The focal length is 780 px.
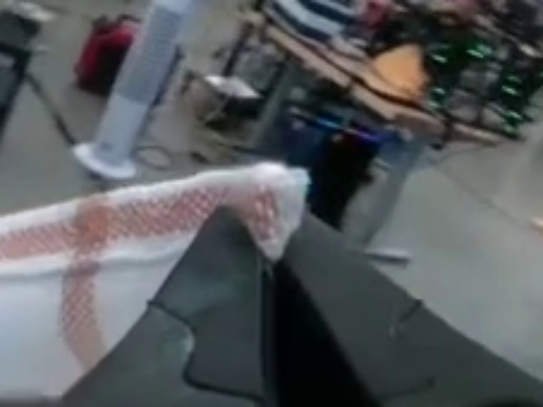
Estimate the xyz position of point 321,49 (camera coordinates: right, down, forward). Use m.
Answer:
(0.235, -0.758, 3.804)

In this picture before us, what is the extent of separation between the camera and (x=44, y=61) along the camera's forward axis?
13.365ft

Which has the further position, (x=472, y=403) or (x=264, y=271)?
(x=264, y=271)

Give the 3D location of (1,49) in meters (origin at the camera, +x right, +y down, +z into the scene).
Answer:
(-0.933, -0.527, 2.546)

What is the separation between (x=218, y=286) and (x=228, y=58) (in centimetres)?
493.2

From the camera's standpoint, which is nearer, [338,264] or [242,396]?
[242,396]

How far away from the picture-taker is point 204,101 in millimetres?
4599

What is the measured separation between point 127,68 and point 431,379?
10.825 ft

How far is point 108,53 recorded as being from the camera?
3963 millimetres

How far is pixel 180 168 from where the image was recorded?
372.4 centimetres

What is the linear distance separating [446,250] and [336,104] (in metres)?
1.249

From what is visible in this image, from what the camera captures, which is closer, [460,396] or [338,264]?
[460,396]

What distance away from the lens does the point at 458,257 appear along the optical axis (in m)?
4.494

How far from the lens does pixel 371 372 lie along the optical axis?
0.215 feet

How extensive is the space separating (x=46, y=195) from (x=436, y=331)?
2959 millimetres

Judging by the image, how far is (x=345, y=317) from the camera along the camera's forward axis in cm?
7.4

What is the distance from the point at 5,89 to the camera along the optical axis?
2606 millimetres

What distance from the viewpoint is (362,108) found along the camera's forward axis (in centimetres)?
347.4

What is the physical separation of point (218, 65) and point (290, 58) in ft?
3.676

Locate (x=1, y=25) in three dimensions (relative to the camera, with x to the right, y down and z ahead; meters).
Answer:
(-0.976, -0.639, 2.657)
